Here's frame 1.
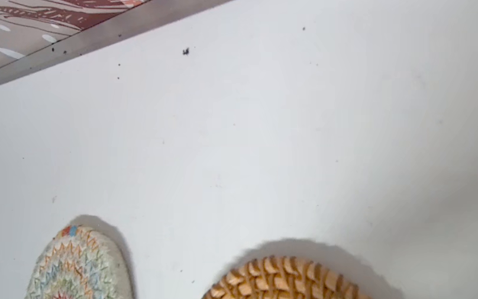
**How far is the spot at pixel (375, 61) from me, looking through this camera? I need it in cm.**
Roughly 11.8 cm

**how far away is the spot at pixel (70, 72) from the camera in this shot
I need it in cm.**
Roughly 27.6 cm

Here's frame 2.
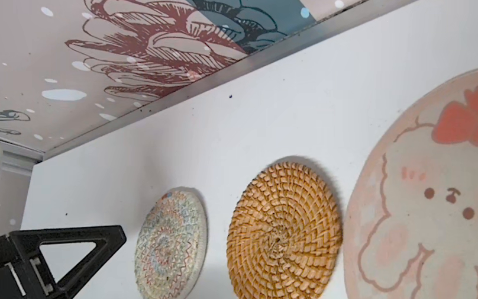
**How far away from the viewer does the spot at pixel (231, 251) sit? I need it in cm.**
Roughly 31.7 cm

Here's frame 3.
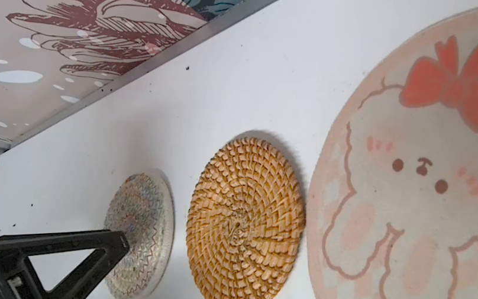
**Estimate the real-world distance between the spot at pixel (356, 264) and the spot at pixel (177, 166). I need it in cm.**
Roughly 18.4 cm

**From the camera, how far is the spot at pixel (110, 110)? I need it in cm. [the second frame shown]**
Roughly 59.6 cm

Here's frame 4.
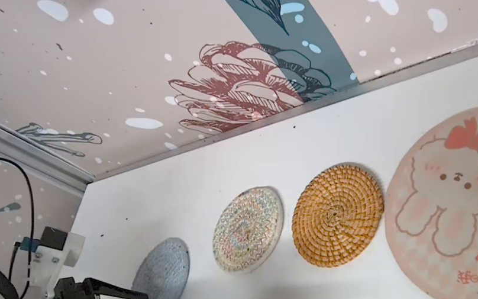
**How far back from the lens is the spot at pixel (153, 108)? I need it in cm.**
Roughly 66.8 cm

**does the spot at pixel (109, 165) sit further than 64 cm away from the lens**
Yes

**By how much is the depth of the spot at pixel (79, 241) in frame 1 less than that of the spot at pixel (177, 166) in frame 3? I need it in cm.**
11.7 cm

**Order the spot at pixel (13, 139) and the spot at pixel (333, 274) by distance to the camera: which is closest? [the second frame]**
The spot at pixel (333, 274)

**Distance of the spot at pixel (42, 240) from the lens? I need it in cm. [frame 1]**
Roughly 26.4 cm

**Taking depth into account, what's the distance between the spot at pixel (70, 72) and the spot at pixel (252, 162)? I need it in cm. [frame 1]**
Roughly 17.3 cm

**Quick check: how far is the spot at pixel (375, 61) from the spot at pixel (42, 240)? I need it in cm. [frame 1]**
Roughly 22.8 cm

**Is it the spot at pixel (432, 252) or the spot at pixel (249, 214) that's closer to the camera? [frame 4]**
The spot at pixel (432, 252)

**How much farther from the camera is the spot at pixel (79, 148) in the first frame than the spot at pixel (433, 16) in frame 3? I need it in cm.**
5.7 cm

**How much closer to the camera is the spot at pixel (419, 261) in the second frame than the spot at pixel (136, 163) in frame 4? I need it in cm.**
60.3 cm

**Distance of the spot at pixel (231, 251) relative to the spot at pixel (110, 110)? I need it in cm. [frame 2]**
Roughly 34.6 cm

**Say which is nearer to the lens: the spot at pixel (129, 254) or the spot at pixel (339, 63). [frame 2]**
The spot at pixel (339, 63)

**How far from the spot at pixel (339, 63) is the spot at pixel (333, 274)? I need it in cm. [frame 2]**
Roughly 14.3 cm

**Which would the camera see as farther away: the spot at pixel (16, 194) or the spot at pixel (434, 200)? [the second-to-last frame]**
The spot at pixel (16, 194)

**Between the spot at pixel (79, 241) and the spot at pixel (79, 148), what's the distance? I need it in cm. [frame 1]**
Roughly 5.4 cm

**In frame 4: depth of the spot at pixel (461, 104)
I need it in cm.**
Roughly 36.5 cm

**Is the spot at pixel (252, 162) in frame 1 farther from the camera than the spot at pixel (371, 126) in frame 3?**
No

